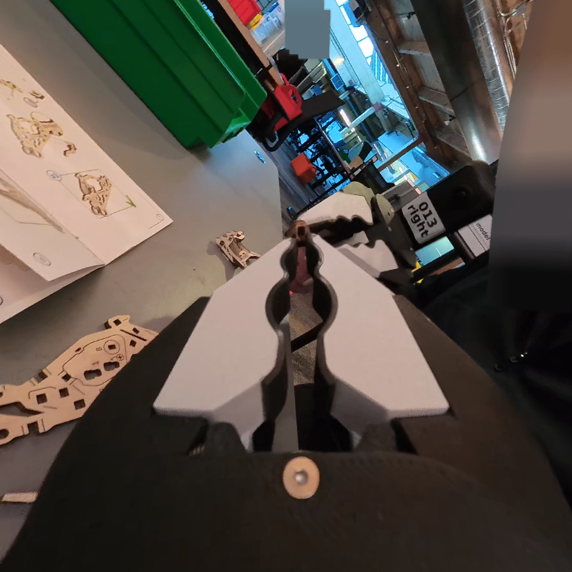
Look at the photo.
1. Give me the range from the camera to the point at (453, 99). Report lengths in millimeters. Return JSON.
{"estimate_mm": 3879}
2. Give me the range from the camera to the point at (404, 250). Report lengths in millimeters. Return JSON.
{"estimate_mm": 253}
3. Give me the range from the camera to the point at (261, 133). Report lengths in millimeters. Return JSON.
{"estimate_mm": 2124}
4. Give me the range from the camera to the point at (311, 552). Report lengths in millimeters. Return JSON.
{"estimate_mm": 44}
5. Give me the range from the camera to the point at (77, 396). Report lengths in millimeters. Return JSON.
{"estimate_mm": 144}
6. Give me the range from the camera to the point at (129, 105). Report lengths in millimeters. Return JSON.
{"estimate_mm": 322}
